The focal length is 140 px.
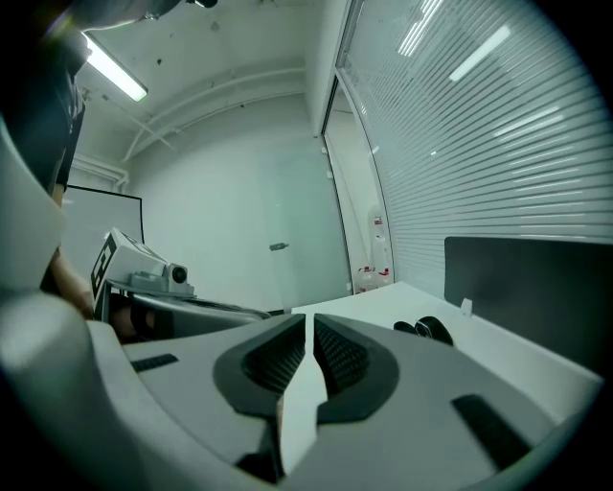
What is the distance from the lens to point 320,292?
165.8 cm

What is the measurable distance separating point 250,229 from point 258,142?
3.928ft

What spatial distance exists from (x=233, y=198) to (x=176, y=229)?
103.9 centimetres

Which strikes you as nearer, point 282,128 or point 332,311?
point 332,311

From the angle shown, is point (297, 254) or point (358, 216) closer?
point (297, 254)

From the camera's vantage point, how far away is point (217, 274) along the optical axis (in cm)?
170.1

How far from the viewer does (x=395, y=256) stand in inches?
28.44

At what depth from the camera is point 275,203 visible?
1640mm

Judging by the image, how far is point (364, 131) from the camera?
2.329 feet

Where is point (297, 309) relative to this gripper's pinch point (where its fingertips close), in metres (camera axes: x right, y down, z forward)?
(-0.033, 0.235, 0.514)

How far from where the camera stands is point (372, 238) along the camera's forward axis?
6.114 feet

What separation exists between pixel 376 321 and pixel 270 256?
140.3cm

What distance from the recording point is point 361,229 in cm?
188.4

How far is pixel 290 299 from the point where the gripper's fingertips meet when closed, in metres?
1.683

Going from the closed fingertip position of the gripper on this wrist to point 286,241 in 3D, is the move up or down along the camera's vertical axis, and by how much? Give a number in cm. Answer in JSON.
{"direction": "up", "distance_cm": 10.3}

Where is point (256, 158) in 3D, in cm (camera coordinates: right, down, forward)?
(-64.5, -112.0, 164.3)

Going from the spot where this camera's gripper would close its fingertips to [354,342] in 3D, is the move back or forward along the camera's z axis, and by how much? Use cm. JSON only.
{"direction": "back", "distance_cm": 4.9}

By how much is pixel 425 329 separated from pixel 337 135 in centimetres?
243.2

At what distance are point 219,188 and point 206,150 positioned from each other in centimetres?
75.7

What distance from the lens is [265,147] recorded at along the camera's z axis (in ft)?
5.386

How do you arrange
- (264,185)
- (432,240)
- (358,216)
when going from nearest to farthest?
(432,240) < (264,185) < (358,216)

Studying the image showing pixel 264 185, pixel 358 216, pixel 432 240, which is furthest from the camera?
pixel 358 216

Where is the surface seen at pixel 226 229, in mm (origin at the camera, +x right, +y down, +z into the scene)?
(-1001, -199, 1672)

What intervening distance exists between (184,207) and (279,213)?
1.449 m

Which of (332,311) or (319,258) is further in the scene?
(319,258)

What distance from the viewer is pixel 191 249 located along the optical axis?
5.568 ft

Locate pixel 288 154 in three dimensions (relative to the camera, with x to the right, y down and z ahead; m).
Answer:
(-0.219, -1.138, 1.630)
